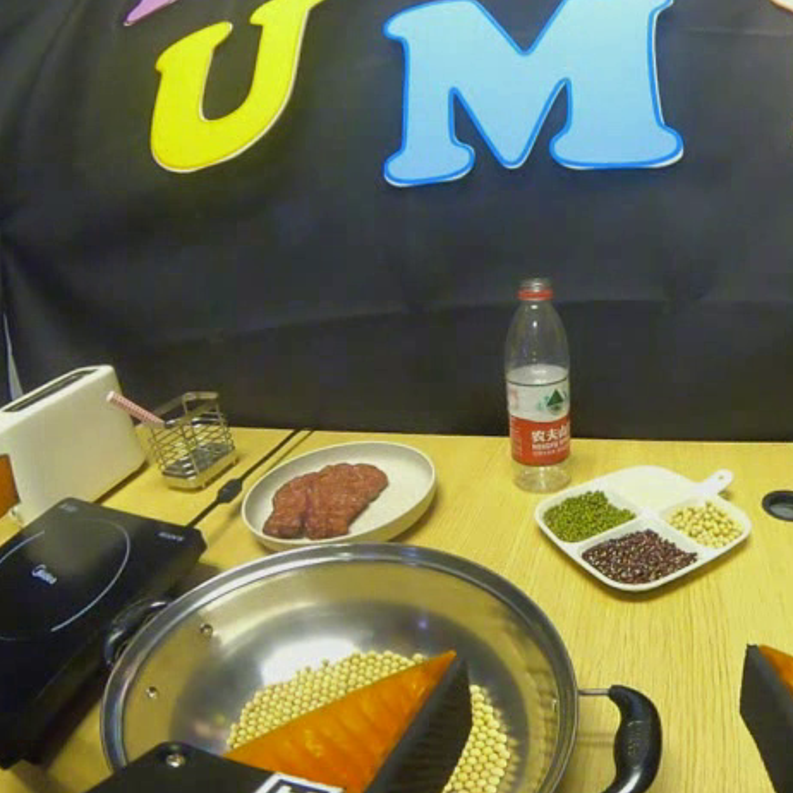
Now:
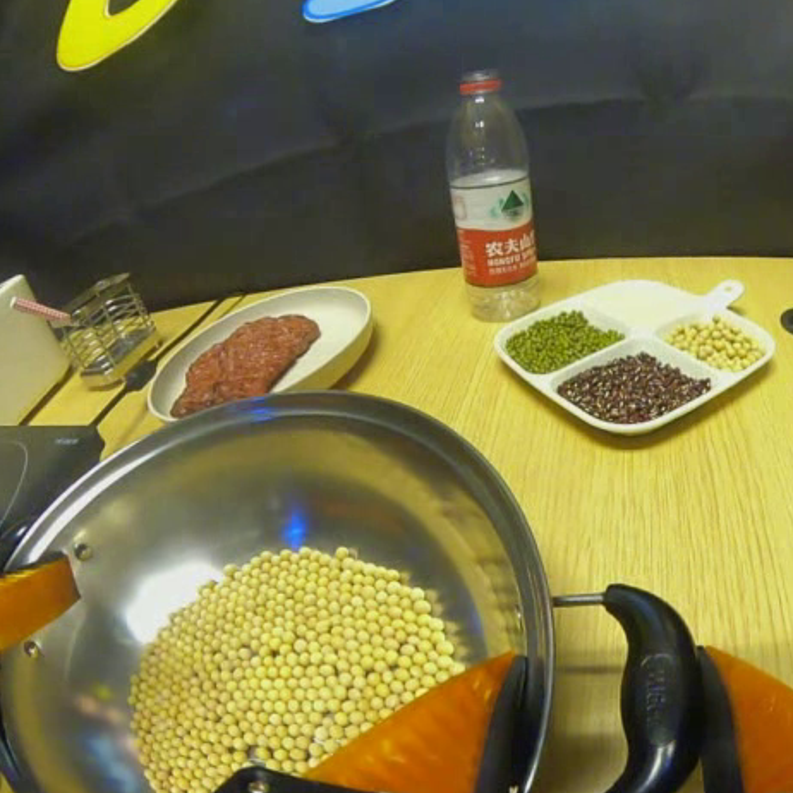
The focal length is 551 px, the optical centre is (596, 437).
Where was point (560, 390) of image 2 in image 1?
[583, 555]
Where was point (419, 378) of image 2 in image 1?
[473, 535]
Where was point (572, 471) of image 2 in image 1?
[589, 615]
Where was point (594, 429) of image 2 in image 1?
[607, 587]
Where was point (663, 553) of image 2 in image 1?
[651, 674]
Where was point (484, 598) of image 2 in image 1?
[531, 696]
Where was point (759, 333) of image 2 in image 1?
[740, 516]
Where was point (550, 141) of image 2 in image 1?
[586, 334]
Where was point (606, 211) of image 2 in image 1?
[629, 400]
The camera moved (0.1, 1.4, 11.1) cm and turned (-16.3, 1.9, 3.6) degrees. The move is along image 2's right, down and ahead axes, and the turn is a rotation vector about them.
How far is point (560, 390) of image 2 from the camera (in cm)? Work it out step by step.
In image 1: (583, 555)
Lens distortion: too large to triangulate
Estimated depth ~ 32.4 cm
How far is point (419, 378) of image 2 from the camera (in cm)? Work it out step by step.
In image 1: (473, 535)
Lens distortion: too large to triangulate
Estimated depth ~ 37.3 cm
